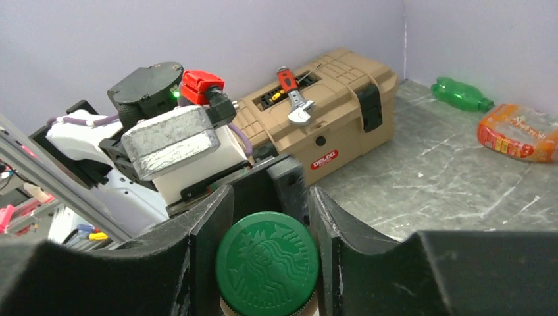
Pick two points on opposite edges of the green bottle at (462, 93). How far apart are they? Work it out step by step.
Actual size ≈ 6.5 cm
Endpoints: (458, 108), (466, 84)
Size in pixels = sqrt((466 - 458)^2 + (108 - 84)^2) = 25 px
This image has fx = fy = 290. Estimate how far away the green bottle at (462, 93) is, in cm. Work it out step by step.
Depth = focal length * actual size / size in pixels = 290 * 6.5 / 25 = 75.4 cm
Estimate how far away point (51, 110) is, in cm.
61.2
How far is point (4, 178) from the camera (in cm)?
112.8
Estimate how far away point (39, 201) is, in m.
1.13
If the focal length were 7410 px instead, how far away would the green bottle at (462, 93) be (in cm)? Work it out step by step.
Depth = focal length * actual size / size in pixels = 7410 * 6.5 / 25 = 1926.6 cm
